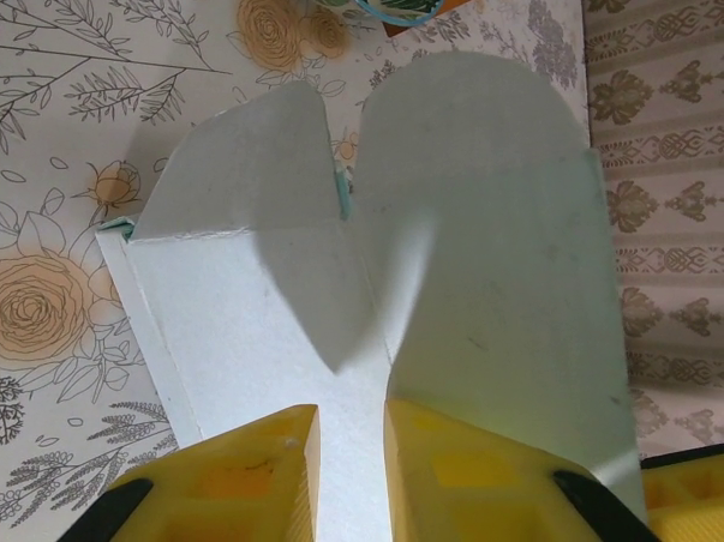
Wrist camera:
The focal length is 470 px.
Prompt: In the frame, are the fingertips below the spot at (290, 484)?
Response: no

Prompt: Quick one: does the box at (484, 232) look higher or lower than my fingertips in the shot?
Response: higher

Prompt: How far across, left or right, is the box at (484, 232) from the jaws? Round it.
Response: 2 centimeters to the right

